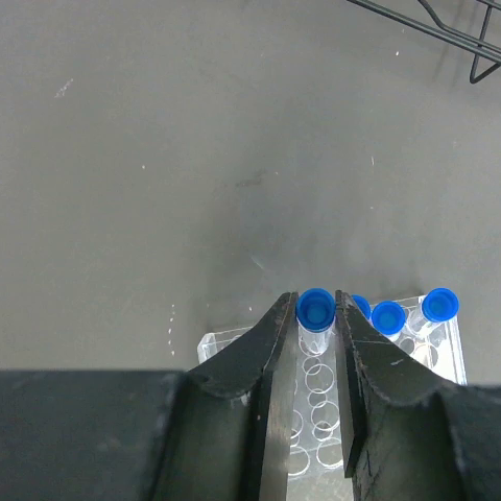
- Pulling the capped tubes near <388, 316> toward the side edge of the photo it's farthest from: right or left?
- left
- If you cut the picture in two and binned the half without the part of the capped tubes near <388, 316>, which half, left or right, did you bin?
- left
